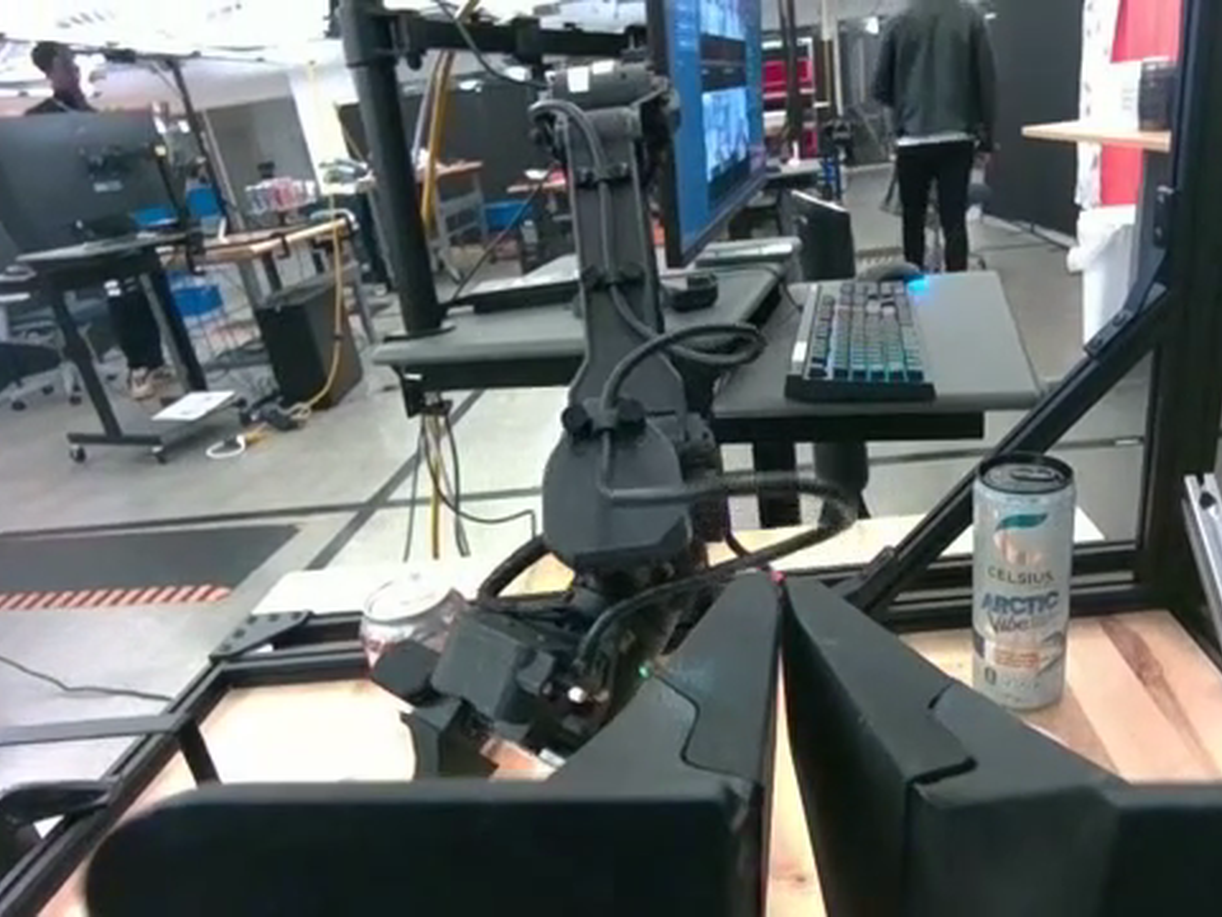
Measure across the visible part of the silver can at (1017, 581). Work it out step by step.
Physical size ~ 5.4 cm
Opposite edges: (972, 580), (1066, 583)
Apparent size = sqrt((1066 - 972)**2 + (583 - 580)**2) = 94 px
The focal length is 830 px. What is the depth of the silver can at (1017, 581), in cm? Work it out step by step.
Distance from the camera = focal length * physical size / apparent size = 830 * 5.4 / 94 = 47.7 cm
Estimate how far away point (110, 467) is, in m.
3.67
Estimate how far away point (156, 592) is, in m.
2.59
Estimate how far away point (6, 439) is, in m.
4.21
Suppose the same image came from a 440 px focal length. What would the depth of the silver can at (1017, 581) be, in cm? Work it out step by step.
Distance from the camera = focal length * physical size / apparent size = 440 * 5.4 / 94 = 25.3 cm
